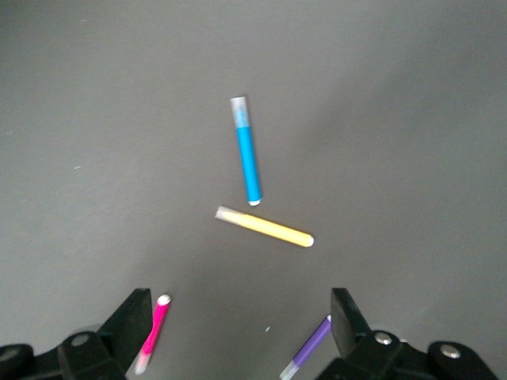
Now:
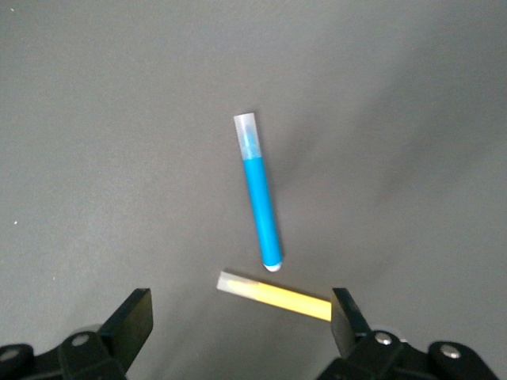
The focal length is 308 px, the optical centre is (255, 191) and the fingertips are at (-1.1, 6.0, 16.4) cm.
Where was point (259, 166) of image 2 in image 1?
[248, 133]
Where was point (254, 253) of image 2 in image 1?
[242, 193]
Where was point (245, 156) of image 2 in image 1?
[237, 125]
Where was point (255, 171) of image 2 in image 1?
[245, 136]
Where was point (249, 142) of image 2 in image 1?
[241, 116]
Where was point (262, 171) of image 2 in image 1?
[250, 136]
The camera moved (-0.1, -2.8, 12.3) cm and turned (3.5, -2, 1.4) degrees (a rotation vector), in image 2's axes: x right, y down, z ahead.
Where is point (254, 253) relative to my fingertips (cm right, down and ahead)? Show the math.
Match in image 1: (242, 193)
Lens distortion: small
Without the rotation = (242, 193) rotated by (-3.5, 2, -1.4) degrees = (253, 212)
Shift in y = 212 - 253 = -41 px
Pixels from centre = 212 - 191 = 21 px
Depth = (focal length × move down - pixels from centre × move ahead) / shift = (308 × (-2.8) - 21 × 12.3) / (-41) = (-862.4 - 258.3) / (-41) = -1120.7 / (-41) = 27.3 cm
Right of the camera = (x - centre x) × depth / focal length = (254 - 255) × 27.3 / 308 = -0.1 cm
Down from the camera = (y - centre y) × depth / focal length = (253 - 191) × 27.3 / 308 = 5.5 cm
From the fingertips = (right, down, depth) - fingertips = (-0.1, 5.5, 27.3) - (-1.1, 6.0, 16.4) = (1.0, -0.5, 10.9) cm
Between the fingers? no
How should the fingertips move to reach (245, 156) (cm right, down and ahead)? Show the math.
Match in image 1: (237, 125)
Lens distortion: small, but there's too little parallax to triangulate reliably
Estimated depth ≈ 24.5 cm
Right of the camera = (x - centre x) × depth / focal length = (245 - 255) × 24.5 / 308 = -0.8 cm
Down from the camera = (y - centre y) × depth / focal length = (156 - 191) × 24.5 / 308 = -2.8 cm
From the fingertips = (right, down, depth) - fingertips = (-0.8, -2.8, 24.5) - (-1.1, 6.0, 16.4) = (0.3, -8.8, 8.1) cm
Between the fingers? no
